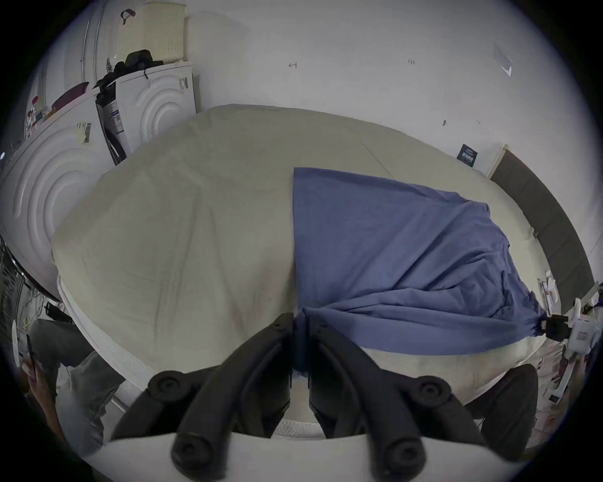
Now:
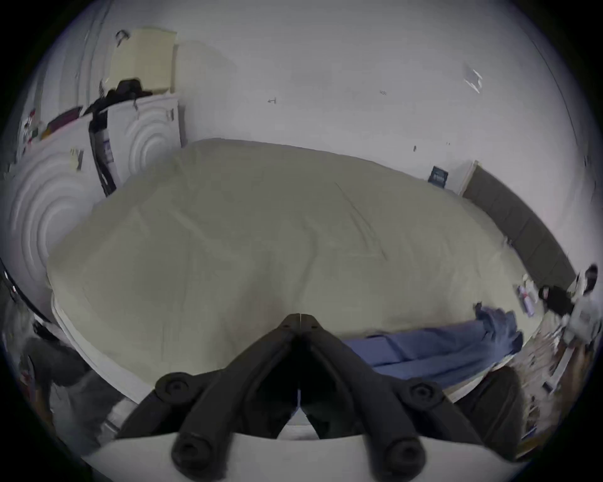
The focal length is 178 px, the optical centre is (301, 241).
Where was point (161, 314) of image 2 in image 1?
[161, 288]
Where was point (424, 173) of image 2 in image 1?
[453, 149]
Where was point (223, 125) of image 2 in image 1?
[239, 90]
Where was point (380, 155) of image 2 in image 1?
[409, 126]
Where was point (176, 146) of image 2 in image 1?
[191, 113]
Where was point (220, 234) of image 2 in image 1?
[233, 195]
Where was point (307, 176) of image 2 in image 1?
[332, 139]
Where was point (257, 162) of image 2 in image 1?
[277, 124]
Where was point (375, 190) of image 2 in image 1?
[406, 159]
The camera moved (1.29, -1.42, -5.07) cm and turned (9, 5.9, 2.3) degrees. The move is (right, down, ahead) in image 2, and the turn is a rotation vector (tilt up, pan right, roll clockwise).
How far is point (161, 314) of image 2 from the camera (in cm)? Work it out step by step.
Match in image 1: (161, 288)
Lens distortion: too large to triangulate
Estimated depth ≈ 20.2 cm
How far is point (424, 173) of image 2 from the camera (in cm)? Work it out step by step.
Match in image 1: (453, 149)
Lens distortion: too large to triangulate
Estimated depth ≈ 107.6 cm
